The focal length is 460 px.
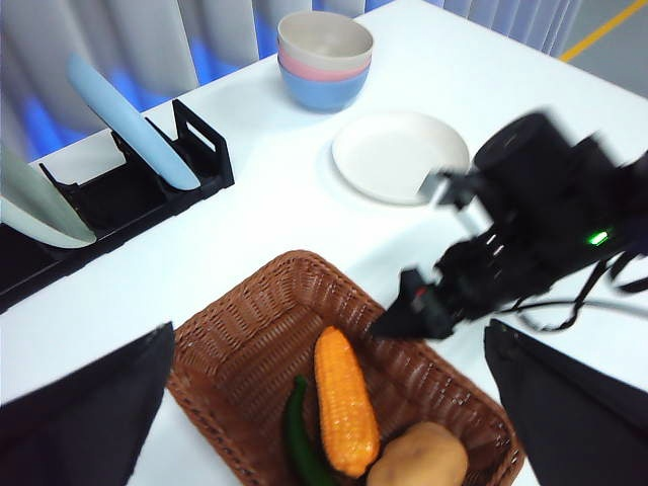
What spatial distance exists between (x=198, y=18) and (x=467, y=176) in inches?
25.51

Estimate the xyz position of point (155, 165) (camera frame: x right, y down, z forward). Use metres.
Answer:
(-0.207, -0.092, 0.541)

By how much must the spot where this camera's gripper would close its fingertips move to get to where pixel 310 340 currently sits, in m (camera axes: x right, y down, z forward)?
(-0.023, 0.080, 0.371)

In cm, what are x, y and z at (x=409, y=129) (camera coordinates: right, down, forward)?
(12.6, -18.7, 74.9)

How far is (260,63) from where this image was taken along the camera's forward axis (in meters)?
0.870

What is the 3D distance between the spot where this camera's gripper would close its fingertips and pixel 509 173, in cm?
21.6

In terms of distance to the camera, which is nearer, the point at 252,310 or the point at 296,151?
the point at 252,310

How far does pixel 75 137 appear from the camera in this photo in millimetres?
744

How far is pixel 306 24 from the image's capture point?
769 millimetres

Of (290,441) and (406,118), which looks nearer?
(290,441)

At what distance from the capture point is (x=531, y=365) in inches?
4.21

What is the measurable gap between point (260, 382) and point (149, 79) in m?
0.552

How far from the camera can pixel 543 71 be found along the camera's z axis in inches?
34.87

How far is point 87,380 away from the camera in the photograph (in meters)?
0.095

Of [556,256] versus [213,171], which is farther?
[213,171]

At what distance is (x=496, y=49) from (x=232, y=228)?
0.678 m

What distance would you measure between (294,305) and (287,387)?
95 mm

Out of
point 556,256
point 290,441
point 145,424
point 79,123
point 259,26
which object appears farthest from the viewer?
point 259,26

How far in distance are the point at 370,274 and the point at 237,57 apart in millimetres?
545

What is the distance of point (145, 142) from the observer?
0.507 meters

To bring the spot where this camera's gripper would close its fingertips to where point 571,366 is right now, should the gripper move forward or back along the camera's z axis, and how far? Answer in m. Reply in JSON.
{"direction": "back", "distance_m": 0.032}

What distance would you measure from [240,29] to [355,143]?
1.085 feet

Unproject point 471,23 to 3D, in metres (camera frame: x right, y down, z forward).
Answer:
(0.301, -0.475, 0.997)

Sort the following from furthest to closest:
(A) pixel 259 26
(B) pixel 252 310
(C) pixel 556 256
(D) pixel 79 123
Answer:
(A) pixel 259 26 → (D) pixel 79 123 → (B) pixel 252 310 → (C) pixel 556 256

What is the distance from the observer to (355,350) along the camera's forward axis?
1.634 feet

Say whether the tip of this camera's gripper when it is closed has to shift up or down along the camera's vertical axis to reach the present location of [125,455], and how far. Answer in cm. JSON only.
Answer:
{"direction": "down", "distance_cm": 2.1}

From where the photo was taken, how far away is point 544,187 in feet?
0.976
